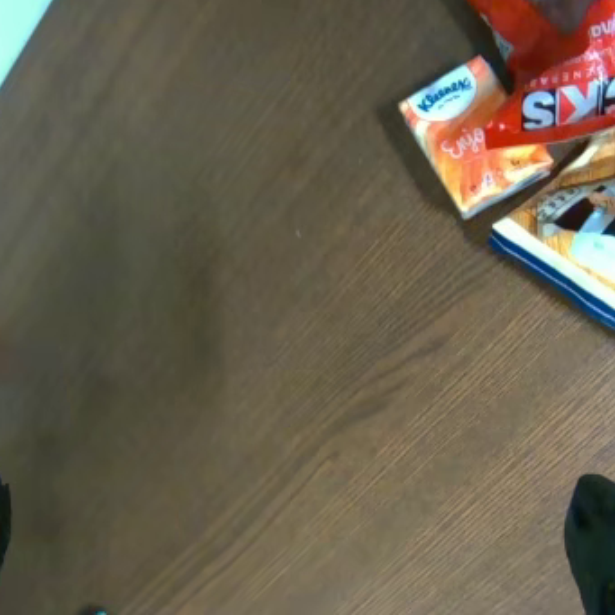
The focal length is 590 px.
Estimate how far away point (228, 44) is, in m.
0.417
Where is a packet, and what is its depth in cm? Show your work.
Location: (448, 110)
Edges: (441, 77), (509, 192)
Size in the image = sqrt((509 - 441)^2 + (192 - 77)^2) = 134 px
Physical size ≈ 7.4 cm
Distance from the camera = focal length * physical size / size in the image = 590 * 7.4 / 134 = 32.6 cm
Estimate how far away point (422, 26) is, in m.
0.360
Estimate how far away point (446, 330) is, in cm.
34.5
